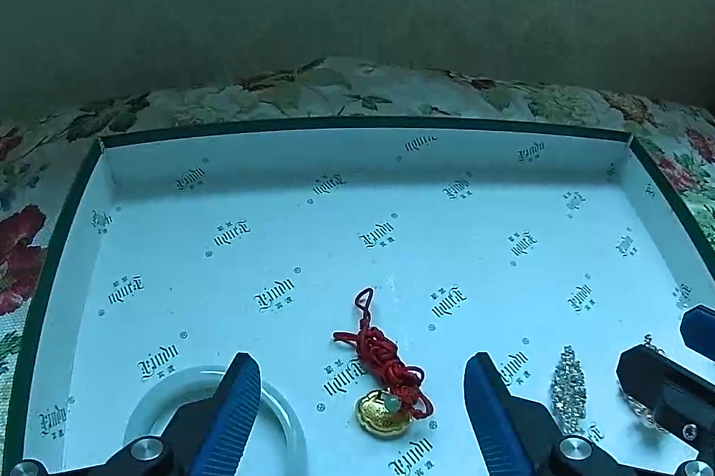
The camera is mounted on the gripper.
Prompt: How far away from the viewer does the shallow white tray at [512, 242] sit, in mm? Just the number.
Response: 224

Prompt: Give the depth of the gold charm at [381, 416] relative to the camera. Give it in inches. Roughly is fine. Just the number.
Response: 6

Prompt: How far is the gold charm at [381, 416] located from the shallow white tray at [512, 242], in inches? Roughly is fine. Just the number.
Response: 5

